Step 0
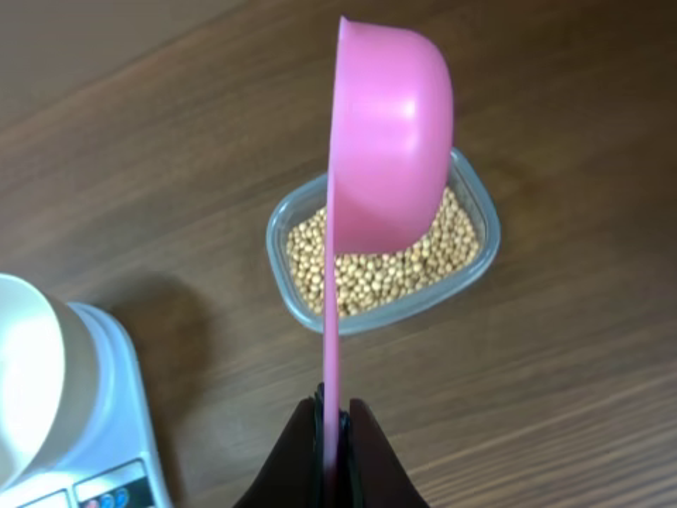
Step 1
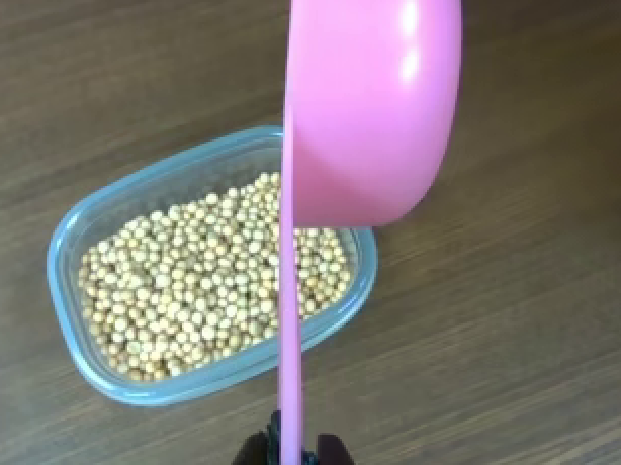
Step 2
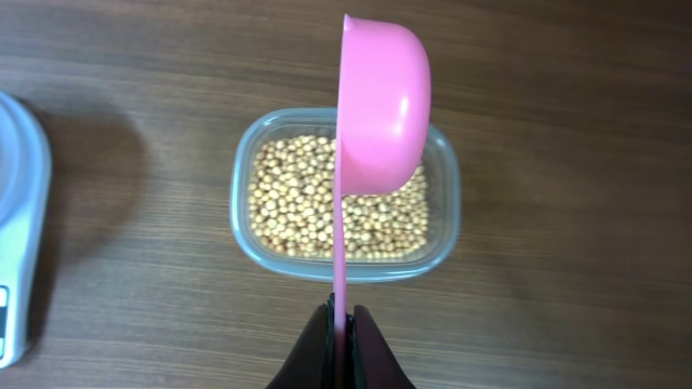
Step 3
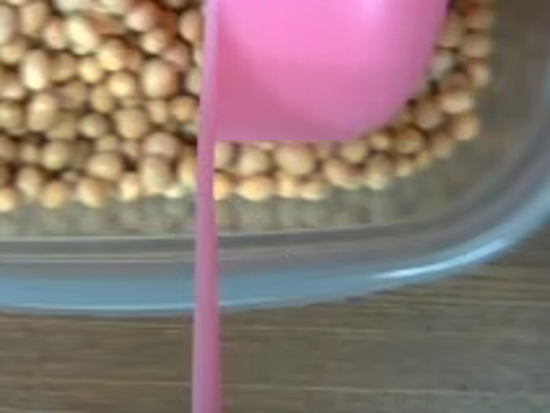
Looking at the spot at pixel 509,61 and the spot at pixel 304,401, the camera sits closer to the spot at pixel 509,61.
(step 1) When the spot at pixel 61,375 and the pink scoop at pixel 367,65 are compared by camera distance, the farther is the spot at pixel 61,375.
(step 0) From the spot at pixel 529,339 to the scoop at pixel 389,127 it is 11.6 in.
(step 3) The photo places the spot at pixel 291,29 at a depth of 4.6 in.
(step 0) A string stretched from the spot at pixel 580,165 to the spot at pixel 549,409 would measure 7.9 in.
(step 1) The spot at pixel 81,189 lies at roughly 16.7 in from the camera.
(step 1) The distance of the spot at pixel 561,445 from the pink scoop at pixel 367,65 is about 12.7 in.
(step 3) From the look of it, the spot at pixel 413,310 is 8.9 in from the camera.
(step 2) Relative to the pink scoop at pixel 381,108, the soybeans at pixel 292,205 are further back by 5.7 in.
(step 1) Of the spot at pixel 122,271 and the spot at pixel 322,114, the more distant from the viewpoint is the spot at pixel 122,271.
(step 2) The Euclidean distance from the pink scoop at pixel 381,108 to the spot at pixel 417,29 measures 11.6 in.
